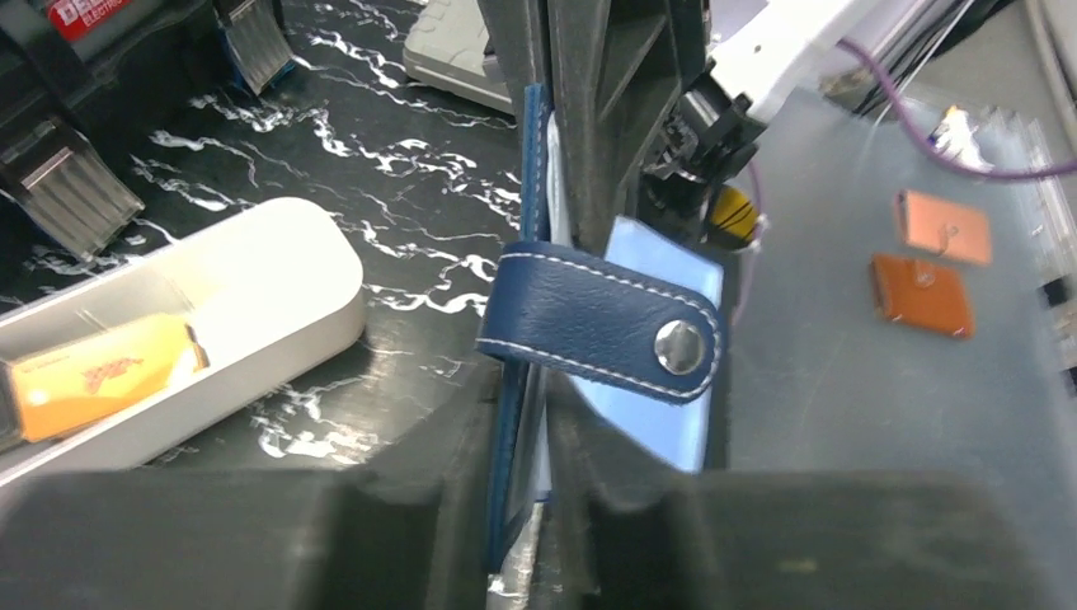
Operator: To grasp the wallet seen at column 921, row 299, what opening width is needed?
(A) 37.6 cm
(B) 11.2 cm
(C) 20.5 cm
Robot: (B)
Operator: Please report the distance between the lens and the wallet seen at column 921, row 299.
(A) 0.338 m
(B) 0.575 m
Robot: (B)
